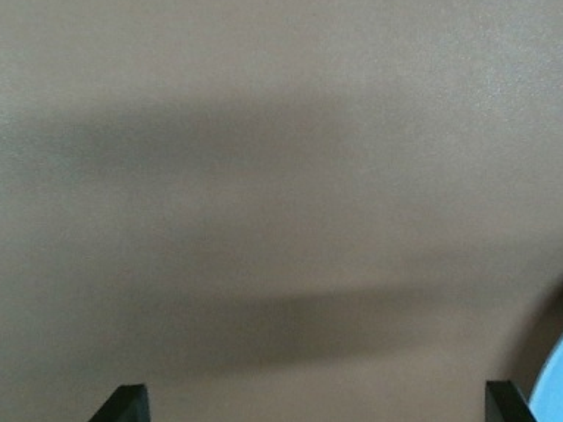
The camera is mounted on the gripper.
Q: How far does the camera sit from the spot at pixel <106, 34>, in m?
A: roughly 0.244 metres
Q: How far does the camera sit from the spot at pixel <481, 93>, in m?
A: roughly 0.229 metres
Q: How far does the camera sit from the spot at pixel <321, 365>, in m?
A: roughly 0.258 metres
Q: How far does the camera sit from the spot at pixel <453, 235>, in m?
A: roughly 0.240 metres
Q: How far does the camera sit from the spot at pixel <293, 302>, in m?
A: roughly 0.254 metres
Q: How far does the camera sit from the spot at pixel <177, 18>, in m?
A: roughly 0.239 metres
